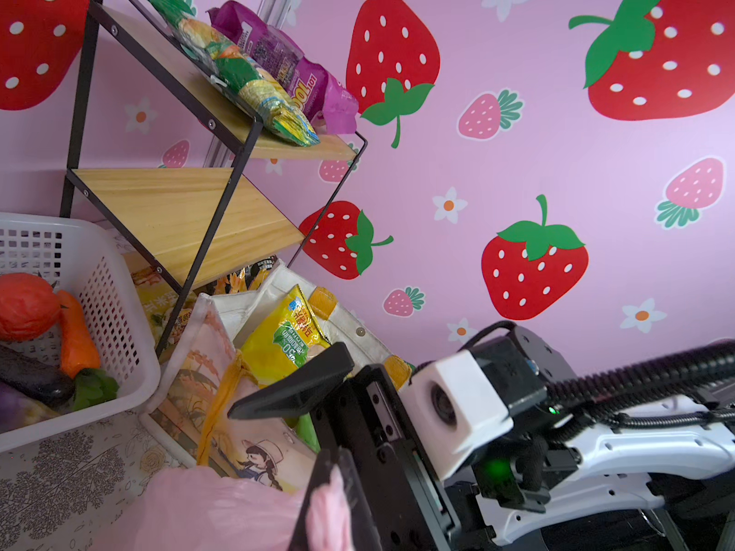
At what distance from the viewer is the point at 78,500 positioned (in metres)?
0.282

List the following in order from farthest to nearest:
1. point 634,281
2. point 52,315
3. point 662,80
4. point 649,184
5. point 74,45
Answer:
point 634,281 > point 649,184 > point 662,80 > point 74,45 > point 52,315

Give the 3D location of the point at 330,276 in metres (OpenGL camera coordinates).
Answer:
(-0.094, -0.005, -0.742)

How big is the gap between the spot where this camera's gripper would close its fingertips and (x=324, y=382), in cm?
10.1

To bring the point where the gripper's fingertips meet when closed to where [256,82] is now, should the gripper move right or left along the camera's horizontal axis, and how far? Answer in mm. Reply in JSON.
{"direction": "left", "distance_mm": 84}

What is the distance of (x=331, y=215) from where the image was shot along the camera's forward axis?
0.691m

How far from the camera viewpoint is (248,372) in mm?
263

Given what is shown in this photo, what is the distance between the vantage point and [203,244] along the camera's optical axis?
1.004ft

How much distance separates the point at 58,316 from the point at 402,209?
1.870 feet

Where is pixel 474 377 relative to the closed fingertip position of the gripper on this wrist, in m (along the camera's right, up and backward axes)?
(0.056, 0.014, -0.046)

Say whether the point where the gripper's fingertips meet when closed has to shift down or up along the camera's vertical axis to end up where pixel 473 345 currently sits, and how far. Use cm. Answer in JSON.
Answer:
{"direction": "up", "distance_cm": 2.4}

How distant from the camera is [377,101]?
595mm

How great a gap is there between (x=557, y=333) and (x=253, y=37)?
68.3 centimetres

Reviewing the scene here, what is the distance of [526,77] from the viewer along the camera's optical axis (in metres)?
0.528

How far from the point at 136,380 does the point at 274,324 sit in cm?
16.4

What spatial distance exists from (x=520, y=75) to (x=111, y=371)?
0.710 meters

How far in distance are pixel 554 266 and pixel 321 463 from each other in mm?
635

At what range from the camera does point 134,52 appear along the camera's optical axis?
0.268 m

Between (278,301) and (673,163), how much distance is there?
61.6 cm

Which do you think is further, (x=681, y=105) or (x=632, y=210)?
(x=632, y=210)

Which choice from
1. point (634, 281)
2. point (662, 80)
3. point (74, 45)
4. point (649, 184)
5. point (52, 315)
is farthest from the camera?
point (634, 281)

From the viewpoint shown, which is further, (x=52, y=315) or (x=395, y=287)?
(x=395, y=287)

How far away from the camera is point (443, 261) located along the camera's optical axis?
65.7 centimetres

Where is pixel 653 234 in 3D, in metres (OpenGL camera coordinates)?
(0.457, 0.061, -0.556)

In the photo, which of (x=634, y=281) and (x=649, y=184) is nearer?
(x=649, y=184)

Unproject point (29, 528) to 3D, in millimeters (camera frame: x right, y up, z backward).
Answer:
(-321, -225, -248)

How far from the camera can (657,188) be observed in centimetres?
53.5
